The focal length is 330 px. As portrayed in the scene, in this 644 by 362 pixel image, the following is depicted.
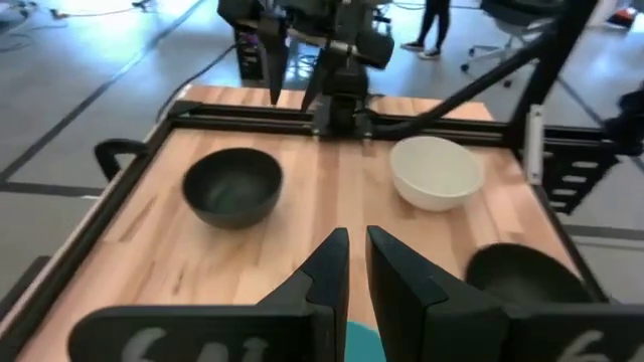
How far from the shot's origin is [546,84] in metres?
0.60

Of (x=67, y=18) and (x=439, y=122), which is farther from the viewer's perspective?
(x=67, y=18)

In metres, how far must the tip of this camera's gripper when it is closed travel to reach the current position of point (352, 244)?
0.40

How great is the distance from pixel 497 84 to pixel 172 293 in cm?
311.2

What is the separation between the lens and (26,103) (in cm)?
235.8

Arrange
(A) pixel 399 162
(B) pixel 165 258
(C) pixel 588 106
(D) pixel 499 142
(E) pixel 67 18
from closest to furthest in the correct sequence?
(B) pixel 165 258 < (A) pixel 399 162 < (D) pixel 499 142 < (C) pixel 588 106 < (E) pixel 67 18

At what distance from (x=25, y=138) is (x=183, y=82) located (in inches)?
43.24

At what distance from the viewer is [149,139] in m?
0.64

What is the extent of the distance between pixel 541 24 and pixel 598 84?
0.78 m

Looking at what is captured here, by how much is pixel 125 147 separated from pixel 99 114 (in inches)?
83.96

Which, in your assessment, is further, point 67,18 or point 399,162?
point 67,18

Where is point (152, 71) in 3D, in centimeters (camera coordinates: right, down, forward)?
(-148.7, -96.9, 278.3)

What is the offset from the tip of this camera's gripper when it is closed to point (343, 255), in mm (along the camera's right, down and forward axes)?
(-6, -1, -28)

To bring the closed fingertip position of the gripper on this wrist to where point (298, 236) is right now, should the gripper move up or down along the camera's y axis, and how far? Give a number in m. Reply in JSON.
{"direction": "down", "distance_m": 0.063}

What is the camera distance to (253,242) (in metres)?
0.50

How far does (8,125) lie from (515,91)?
3810 mm

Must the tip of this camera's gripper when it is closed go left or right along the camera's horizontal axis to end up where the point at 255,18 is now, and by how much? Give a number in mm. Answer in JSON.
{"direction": "left", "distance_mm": 84}

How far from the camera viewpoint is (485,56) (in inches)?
122.05

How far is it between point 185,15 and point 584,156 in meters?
4.31

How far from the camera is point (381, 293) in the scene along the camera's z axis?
84 mm

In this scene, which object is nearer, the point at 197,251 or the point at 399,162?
the point at 197,251

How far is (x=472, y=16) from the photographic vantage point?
4.17m

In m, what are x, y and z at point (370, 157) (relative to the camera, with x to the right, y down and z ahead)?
(0.092, -0.055, 0.663)

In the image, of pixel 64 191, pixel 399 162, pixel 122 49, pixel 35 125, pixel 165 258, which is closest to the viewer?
pixel 165 258

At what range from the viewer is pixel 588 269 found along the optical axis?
19.21 inches

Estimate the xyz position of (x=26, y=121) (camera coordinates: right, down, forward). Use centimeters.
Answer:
(-202.9, -43.0, 219.1)

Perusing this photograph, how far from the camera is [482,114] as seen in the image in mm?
792
